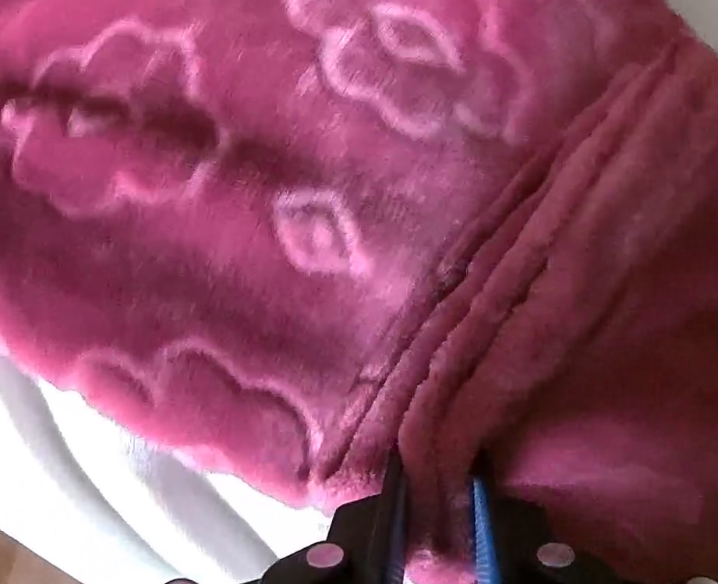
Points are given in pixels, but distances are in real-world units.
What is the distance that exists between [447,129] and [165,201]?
0.077 metres

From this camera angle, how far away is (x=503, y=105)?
12.0cm

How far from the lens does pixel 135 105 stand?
12.1 cm

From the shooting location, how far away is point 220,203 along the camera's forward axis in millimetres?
118

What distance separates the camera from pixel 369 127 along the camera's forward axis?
120 mm

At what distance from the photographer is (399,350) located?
0.381 feet

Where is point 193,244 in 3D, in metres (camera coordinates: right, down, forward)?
(-0.043, -0.013, 0.119)

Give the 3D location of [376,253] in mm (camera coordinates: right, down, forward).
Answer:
(4, -10, 118)

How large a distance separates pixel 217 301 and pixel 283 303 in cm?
1.7

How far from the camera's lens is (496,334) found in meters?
0.111

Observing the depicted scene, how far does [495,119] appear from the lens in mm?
121

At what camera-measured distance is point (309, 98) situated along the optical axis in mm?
120

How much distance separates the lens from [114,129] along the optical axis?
0.120 meters

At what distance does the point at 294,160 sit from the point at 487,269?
0.057 meters

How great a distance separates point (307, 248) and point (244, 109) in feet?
0.142

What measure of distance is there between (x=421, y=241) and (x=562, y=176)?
1.65 inches

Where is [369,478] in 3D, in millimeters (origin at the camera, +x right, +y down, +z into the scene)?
(2, 45, 110)

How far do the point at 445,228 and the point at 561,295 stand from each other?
3.4 cm
